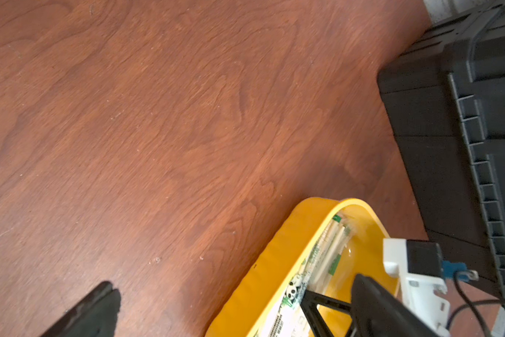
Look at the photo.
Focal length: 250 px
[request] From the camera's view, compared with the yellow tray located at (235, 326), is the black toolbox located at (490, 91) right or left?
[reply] right
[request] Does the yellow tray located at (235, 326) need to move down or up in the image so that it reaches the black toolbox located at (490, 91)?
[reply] up
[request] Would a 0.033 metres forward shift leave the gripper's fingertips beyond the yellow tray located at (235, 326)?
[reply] no
